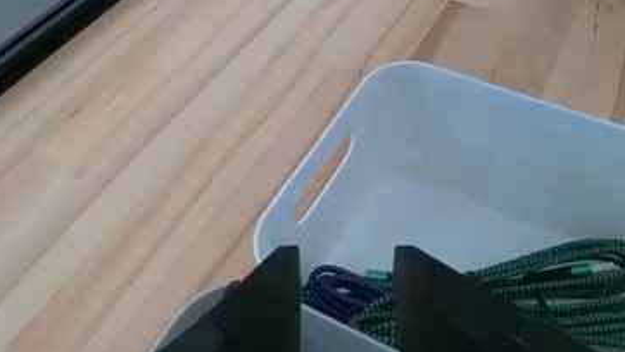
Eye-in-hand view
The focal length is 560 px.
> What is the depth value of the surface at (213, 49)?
Approx. 41.9 cm
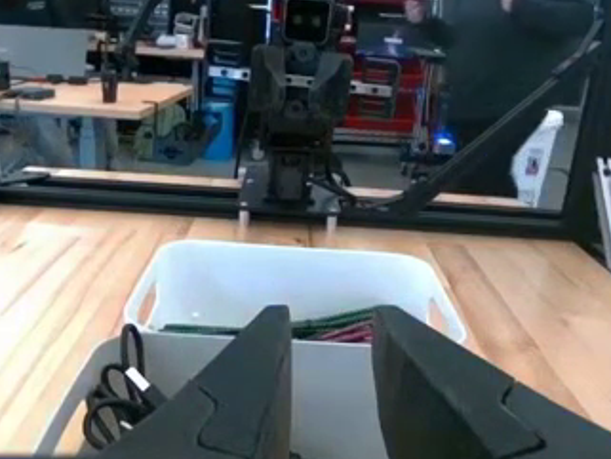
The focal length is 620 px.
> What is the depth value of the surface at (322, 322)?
Approx. 42.7 cm
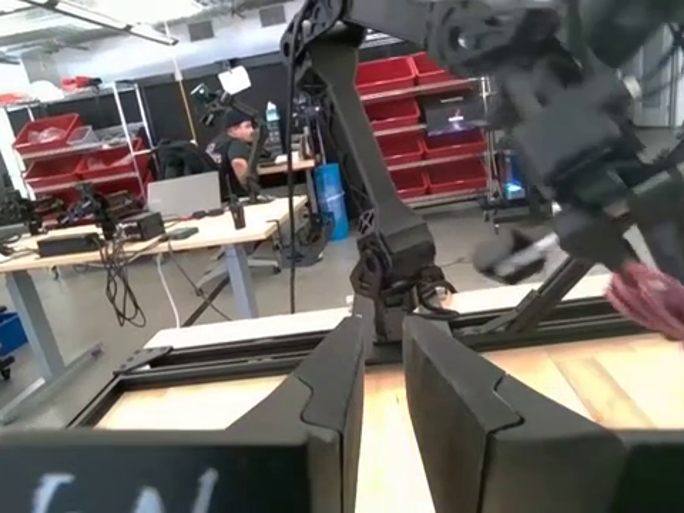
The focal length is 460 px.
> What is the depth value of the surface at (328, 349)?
Approx. 8.6 cm
